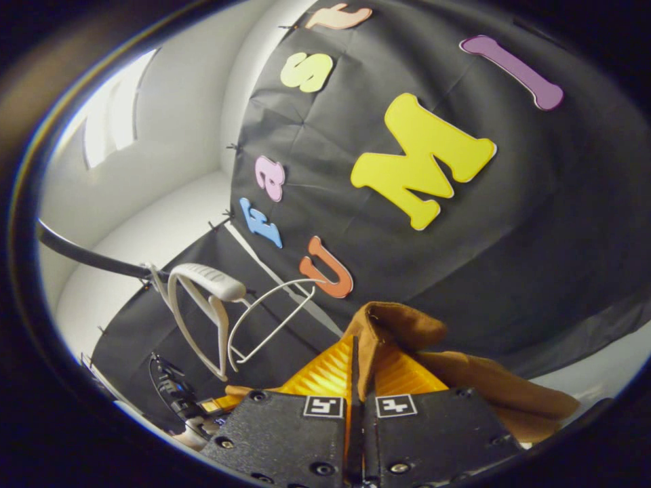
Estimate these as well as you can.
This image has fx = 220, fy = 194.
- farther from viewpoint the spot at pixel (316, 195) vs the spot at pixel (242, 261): The spot at pixel (242, 261).
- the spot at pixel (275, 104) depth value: 73.9 cm.
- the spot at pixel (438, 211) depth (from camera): 51.8 cm.
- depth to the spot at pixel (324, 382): 8.6 cm.
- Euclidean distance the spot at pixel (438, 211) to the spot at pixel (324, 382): 55.7 cm.
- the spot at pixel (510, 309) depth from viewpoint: 46.1 cm.
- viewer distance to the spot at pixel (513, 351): 48.0 cm.
